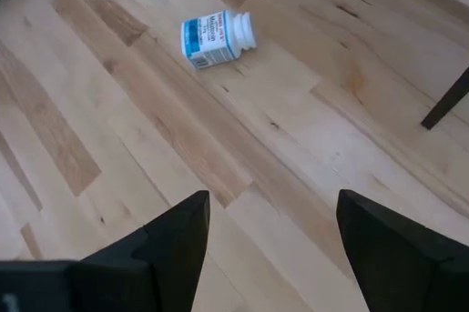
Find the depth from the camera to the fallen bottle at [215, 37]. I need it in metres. Around 0.330 metres
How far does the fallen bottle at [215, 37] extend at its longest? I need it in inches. Around 3.3 inches
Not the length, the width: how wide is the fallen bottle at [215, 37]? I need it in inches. Around 2.1 inches
